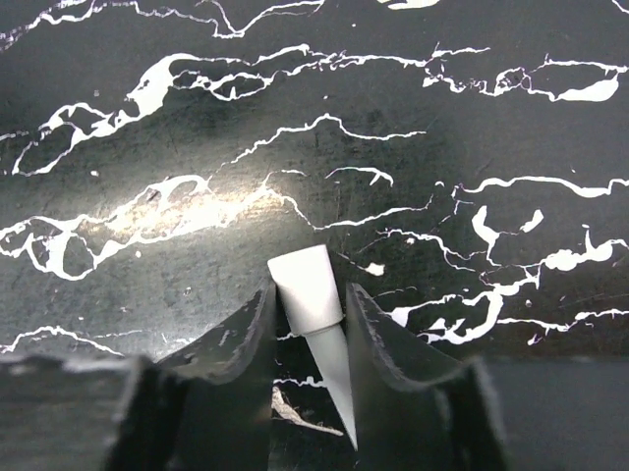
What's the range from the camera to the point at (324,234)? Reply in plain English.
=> The point at (324,234) sits 15.7 centimeters from the camera.
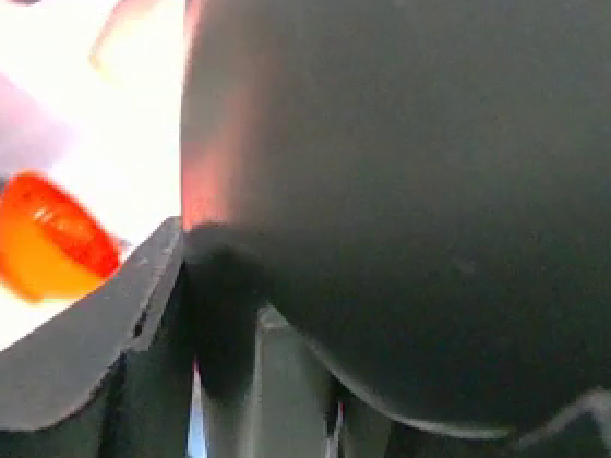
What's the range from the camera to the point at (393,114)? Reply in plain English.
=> The point at (393,114) sits 6.3 centimeters from the camera.
